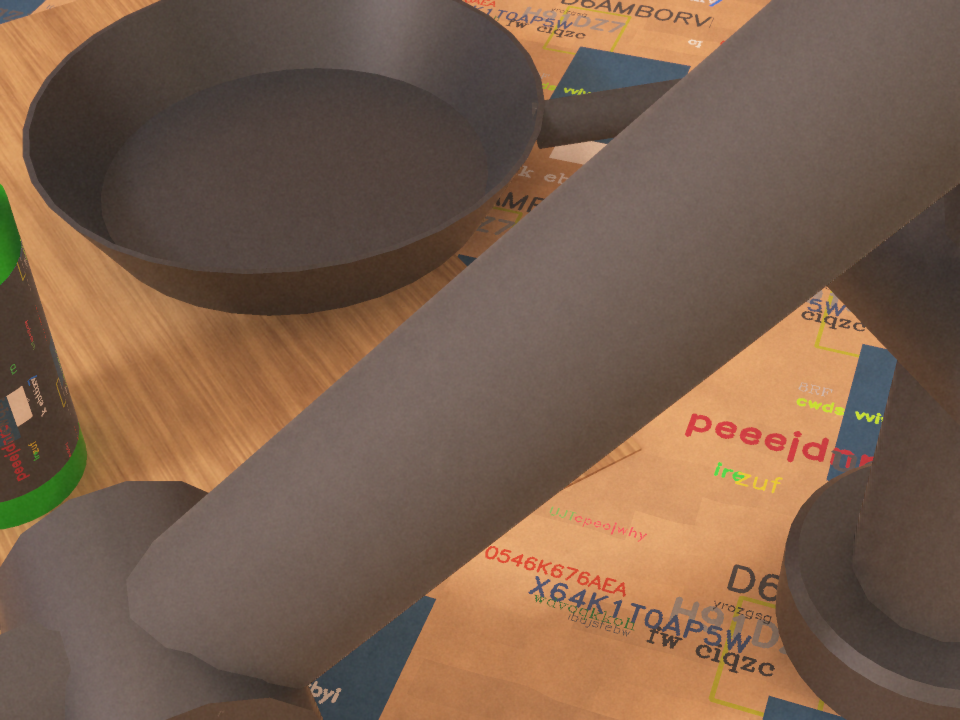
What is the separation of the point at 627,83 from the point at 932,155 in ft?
1.493

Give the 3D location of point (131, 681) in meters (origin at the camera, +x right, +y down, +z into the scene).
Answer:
(-0.094, 0.086, 0.393)

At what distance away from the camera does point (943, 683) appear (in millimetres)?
458

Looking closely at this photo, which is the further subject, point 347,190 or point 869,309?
point 347,190

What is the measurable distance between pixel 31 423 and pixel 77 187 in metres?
0.181

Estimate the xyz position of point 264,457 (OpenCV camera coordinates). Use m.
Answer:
(-0.059, 0.026, 0.397)

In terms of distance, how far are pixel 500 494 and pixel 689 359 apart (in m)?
0.060

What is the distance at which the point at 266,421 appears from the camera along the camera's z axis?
23.39 inches

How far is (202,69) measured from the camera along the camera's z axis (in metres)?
0.758

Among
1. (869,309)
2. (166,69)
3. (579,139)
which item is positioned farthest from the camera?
(166,69)

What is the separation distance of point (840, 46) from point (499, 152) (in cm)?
38.8

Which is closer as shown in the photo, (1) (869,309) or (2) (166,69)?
(1) (869,309)

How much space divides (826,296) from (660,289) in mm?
323

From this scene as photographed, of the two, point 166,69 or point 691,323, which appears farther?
point 166,69

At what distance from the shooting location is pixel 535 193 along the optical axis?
2.294 ft

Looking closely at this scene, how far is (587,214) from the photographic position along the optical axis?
346mm

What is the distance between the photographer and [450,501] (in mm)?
369

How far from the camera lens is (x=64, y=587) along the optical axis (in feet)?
1.380

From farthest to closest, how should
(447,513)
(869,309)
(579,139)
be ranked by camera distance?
(579,139), (869,309), (447,513)

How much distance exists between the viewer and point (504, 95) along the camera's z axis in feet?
2.329

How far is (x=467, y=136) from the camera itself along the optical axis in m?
0.725

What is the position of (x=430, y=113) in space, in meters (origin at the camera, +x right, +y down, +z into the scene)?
(-0.025, -0.125, 0.740)

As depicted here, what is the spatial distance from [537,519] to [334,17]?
0.333 metres
